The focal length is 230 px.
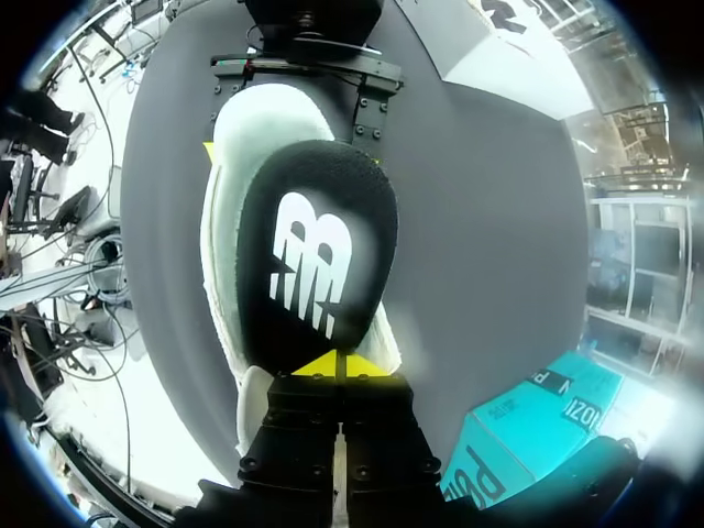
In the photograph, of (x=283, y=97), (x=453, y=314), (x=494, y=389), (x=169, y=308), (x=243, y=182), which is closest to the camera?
(x=283, y=97)

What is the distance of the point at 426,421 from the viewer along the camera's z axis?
0.230 m

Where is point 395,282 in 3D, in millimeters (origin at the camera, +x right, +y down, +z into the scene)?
(45, 14, 201)

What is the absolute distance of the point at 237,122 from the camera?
73mm

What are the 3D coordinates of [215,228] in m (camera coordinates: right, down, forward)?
(-0.064, -0.019, 0.101)

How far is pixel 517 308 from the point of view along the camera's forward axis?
0.754ft

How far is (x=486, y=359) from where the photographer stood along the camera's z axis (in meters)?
0.231

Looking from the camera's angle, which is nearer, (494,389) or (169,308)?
(169,308)

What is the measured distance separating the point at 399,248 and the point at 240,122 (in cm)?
15.9

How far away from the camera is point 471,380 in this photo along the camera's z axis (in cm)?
23.1

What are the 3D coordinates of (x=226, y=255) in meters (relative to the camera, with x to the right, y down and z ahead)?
(-0.060, -0.005, 0.108)

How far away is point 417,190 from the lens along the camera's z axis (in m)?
0.195

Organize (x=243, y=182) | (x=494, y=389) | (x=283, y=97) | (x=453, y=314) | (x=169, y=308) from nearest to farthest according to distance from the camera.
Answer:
1. (x=283, y=97)
2. (x=243, y=182)
3. (x=169, y=308)
4. (x=453, y=314)
5. (x=494, y=389)

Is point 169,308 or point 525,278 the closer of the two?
point 169,308

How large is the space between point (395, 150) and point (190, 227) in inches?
7.65

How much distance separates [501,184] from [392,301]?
0.601ft

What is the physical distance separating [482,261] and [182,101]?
0.360 metres

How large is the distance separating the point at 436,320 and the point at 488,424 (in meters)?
0.173

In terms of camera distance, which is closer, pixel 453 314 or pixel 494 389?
pixel 453 314

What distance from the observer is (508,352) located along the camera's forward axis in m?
0.237

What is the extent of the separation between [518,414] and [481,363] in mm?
105

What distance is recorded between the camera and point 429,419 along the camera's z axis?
0.754ft

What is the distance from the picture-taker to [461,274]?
0.210 metres
